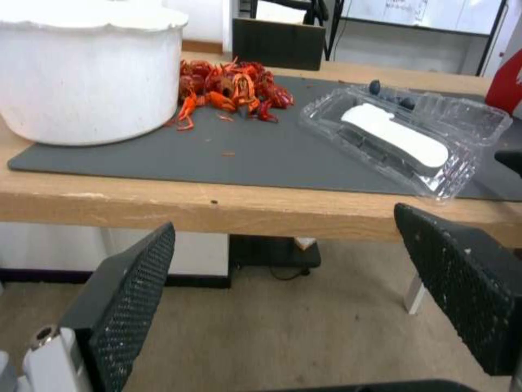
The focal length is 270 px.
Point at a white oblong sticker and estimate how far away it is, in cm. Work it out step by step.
Location: (394, 133)
Edges: (350, 108), (446, 160)
Size in pixels = sqrt((446 - 350)^2 + (160 - 108)^2) = 109 px
Physical size ≈ 12.2 cm
Distance = focal length * physical size / size in pixels = 270 * 12.2 / 109 = 30.2 cm
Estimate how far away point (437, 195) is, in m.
0.258
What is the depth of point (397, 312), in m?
1.170
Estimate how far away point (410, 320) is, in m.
1.149
